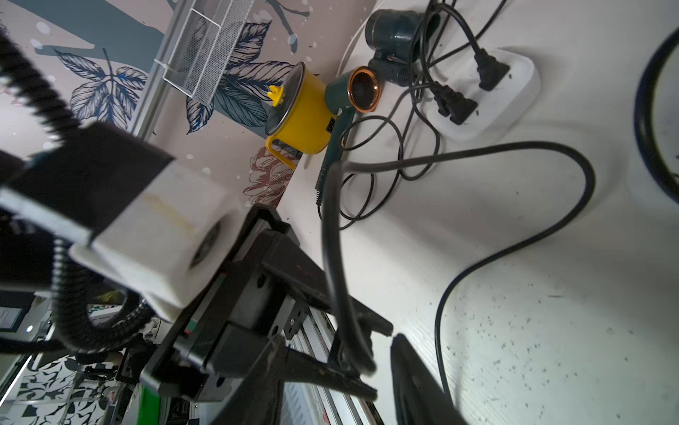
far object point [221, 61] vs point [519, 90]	Point [221, 61]
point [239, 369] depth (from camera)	11.2 centimeters
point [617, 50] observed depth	21.0 centimeters
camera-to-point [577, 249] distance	19.0 centimeters
